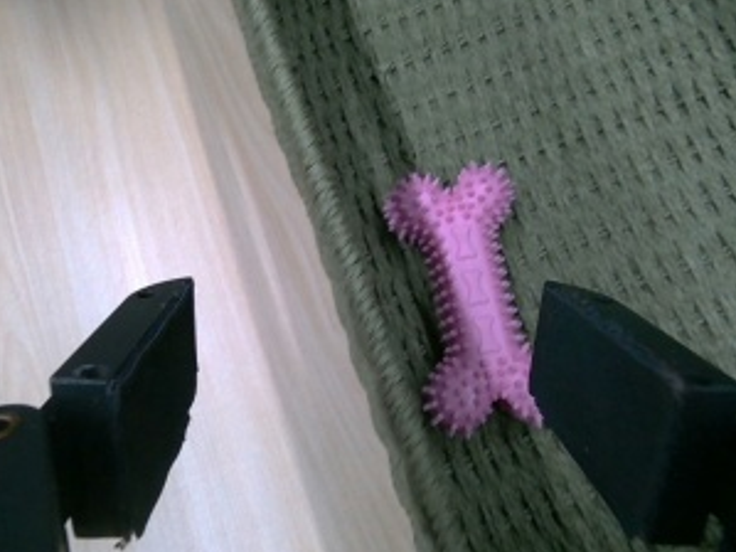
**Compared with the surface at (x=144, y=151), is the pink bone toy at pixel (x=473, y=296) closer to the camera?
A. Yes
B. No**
A.

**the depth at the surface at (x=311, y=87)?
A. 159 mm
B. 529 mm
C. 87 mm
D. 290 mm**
D.

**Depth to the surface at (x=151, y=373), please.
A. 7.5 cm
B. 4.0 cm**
A.

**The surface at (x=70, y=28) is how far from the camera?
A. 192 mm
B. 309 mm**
B.

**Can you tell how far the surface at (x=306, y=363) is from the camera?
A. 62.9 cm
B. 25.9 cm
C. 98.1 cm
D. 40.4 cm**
B.

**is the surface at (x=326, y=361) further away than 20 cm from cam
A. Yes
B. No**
A.

